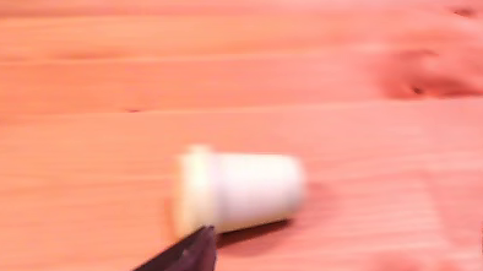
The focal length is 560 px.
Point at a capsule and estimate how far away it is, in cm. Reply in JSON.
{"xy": [239, 190], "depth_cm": 19.8}
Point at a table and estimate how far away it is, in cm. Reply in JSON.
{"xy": [444, 14], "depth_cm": 35.9}
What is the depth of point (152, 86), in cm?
28.8
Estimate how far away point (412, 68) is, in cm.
31.1
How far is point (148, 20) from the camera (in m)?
0.340
